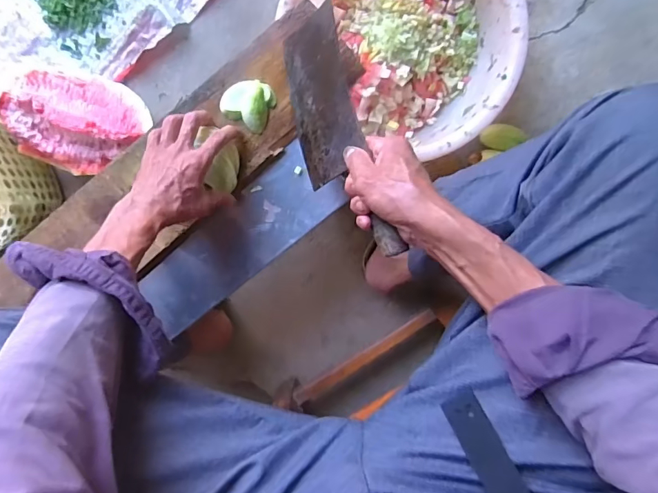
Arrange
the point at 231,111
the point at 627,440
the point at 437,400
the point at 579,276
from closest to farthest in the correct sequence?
the point at 627,440
the point at 579,276
the point at 437,400
the point at 231,111

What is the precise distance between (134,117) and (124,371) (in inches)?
18.89

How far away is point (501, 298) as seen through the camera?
382 mm

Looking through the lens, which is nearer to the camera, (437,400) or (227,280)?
(437,400)

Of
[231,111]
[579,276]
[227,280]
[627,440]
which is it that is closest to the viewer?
[627,440]

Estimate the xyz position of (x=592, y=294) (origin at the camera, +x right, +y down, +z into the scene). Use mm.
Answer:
(186, 31, 352)

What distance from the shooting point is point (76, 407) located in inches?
12.43

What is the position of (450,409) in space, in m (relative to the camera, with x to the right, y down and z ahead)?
(0.106, 0.146, 0.442)

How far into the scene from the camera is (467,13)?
0.73m

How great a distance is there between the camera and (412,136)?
0.77 metres

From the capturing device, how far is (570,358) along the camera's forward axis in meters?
0.34

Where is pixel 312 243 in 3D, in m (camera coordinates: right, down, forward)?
(-0.038, -0.010, 0.839)

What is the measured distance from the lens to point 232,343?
87.7 centimetres

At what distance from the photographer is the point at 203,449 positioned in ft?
1.43

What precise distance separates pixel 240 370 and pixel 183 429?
443 millimetres

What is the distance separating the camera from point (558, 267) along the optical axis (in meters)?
0.41

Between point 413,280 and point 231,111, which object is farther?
point 413,280

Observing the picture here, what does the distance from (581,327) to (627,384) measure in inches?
1.66

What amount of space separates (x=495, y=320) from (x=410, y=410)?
13.3cm

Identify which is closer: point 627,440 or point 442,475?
point 627,440

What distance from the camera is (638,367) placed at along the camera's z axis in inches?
13.19

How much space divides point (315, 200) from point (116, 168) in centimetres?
28.1

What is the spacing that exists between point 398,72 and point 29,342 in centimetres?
62.1
